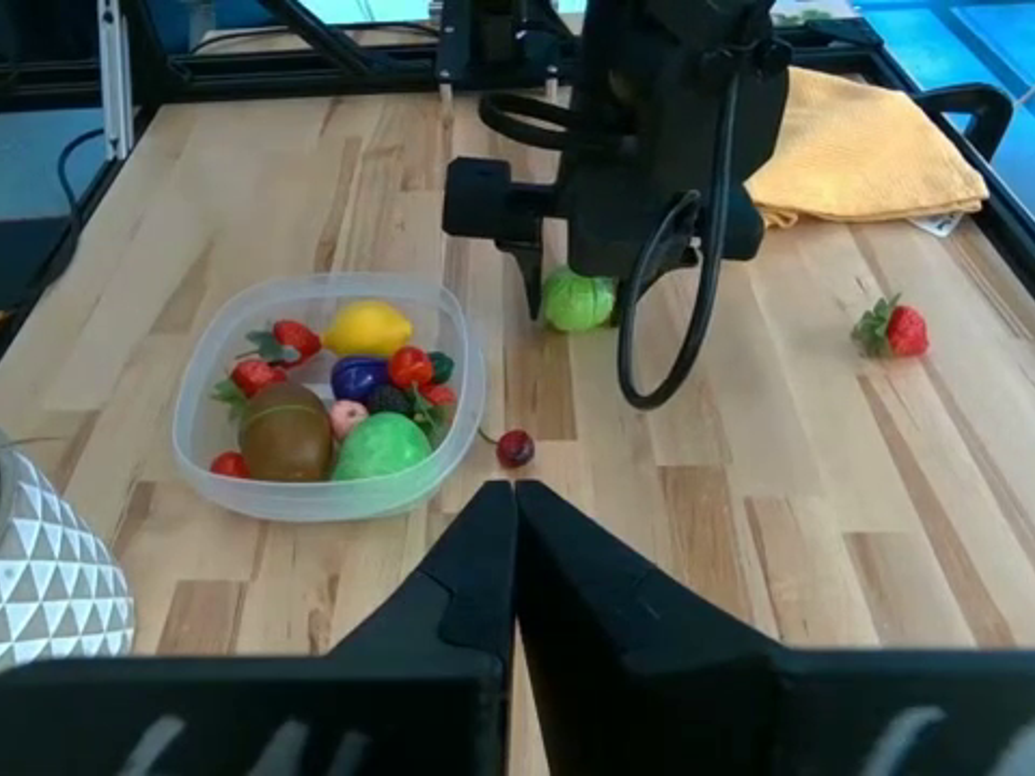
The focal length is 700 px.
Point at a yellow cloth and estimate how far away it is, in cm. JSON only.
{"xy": [863, 164], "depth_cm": 53.7}
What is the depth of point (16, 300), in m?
0.52
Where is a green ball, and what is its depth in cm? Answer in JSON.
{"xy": [384, 449], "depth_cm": 36.8}
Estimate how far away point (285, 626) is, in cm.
35.0
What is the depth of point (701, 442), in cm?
40.7
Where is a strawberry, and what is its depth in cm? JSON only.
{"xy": [887, 333], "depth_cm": 43.2}
